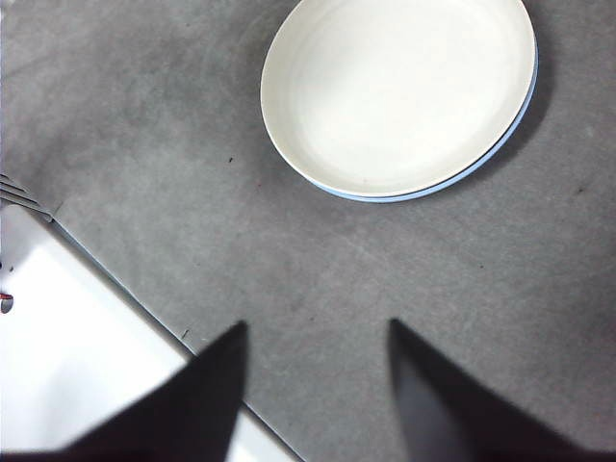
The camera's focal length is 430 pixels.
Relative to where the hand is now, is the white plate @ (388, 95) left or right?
right
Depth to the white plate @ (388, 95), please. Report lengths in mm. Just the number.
348
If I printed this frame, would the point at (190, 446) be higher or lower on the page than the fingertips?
lower
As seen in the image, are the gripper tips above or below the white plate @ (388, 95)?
below
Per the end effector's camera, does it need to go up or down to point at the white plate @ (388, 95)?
up
